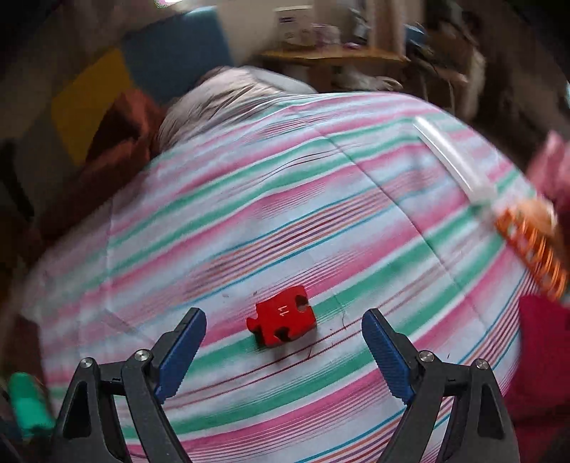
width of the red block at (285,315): 1.8 inches
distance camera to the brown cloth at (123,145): 10.1 inches
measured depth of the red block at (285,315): 5.6 inches
